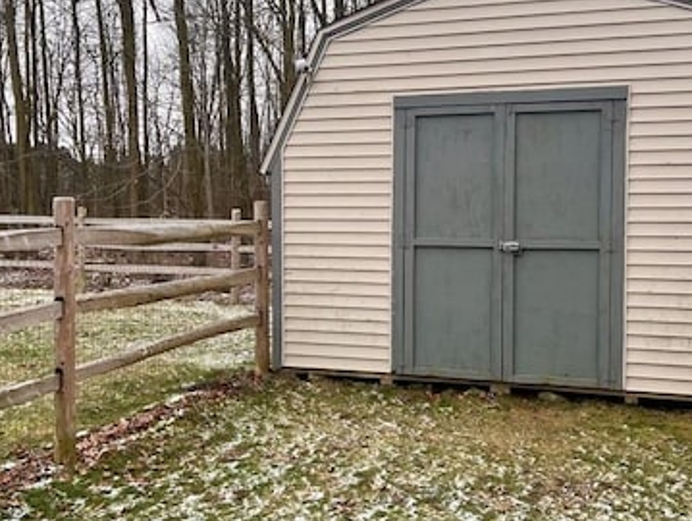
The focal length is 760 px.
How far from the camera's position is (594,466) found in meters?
4.24

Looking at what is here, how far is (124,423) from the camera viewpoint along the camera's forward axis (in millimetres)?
4849

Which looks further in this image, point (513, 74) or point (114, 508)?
point (513, 74)

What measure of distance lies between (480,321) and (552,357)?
1.83 ft

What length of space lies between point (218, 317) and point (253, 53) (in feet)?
30.2

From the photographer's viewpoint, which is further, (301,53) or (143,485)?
(301,53)

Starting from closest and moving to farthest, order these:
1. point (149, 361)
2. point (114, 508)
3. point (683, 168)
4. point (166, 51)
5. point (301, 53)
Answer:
point (114, 508), point (683, 168), point (149, 361), point (301, 53), point (166, 51)

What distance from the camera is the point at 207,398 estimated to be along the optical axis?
18.1ft

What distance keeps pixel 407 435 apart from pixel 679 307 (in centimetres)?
207

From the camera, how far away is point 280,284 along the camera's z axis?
613 centimetres

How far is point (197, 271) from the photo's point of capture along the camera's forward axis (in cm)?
1205

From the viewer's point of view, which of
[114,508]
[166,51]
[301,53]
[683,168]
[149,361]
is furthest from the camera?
[166,51]

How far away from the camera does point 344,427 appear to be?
4.92m

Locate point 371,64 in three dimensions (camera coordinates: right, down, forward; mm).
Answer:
(190, -1505, 5846)

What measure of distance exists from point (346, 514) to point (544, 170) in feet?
9.85

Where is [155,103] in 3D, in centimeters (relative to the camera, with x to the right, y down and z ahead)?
(-519, -427, 2049)

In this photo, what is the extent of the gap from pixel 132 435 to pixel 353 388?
1.86 meters

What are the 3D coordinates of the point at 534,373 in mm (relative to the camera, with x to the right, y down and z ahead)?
(1354, 808, 5579)

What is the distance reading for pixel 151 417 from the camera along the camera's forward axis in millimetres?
4995

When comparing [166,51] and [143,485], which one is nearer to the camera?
[143,485]

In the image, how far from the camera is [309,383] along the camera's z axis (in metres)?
6.07

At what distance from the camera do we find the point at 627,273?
5.34 metres

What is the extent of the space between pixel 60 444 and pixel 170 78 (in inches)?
702
